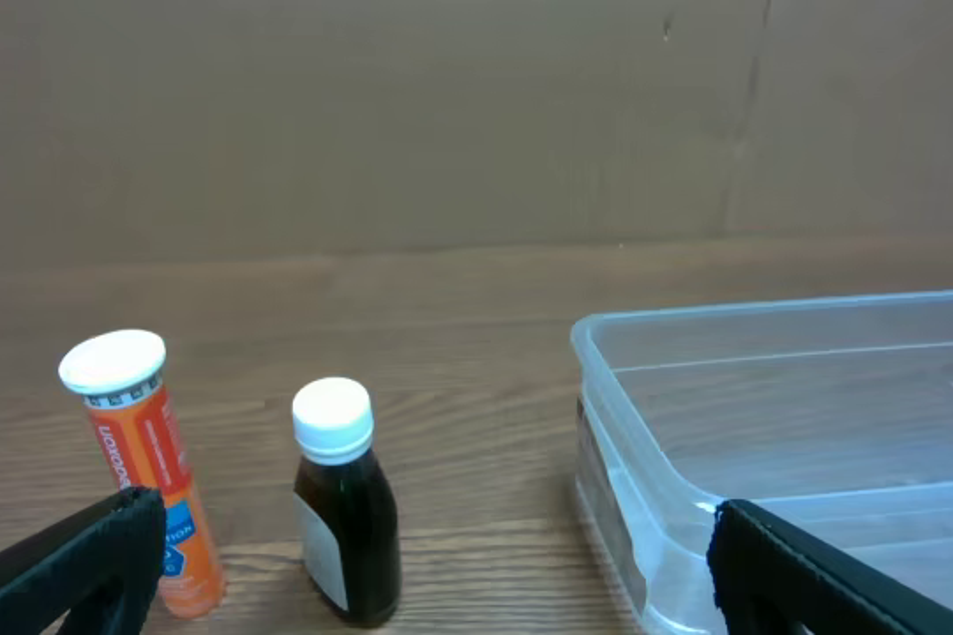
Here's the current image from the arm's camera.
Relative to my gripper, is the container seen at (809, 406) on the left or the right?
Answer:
Right
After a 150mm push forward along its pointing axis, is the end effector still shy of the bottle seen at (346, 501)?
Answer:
No
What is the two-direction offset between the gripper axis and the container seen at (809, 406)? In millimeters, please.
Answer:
Right 223mm and down 124mm
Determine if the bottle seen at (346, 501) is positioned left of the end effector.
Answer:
Yes
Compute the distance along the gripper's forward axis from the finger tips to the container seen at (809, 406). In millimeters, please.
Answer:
212mm
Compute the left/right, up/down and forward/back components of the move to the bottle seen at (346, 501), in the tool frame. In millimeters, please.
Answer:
Left 34mm, down 88mm and forward 96mm
